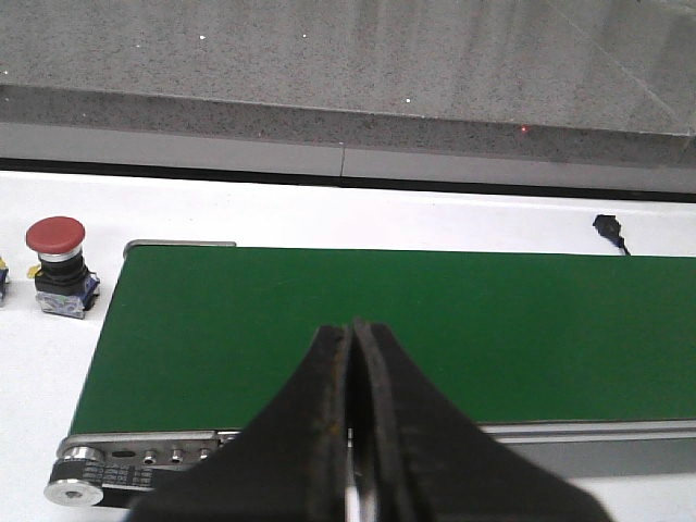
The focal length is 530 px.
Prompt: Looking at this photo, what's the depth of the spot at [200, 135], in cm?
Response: 55.0cm.

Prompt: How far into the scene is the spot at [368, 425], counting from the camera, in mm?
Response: 91mm.

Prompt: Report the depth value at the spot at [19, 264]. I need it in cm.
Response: 46.1cm.

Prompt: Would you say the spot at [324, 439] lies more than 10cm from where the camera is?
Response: No.

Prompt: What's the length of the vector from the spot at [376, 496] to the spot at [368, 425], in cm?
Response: 1.8cm.

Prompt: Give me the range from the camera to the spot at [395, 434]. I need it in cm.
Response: 7.3cm.

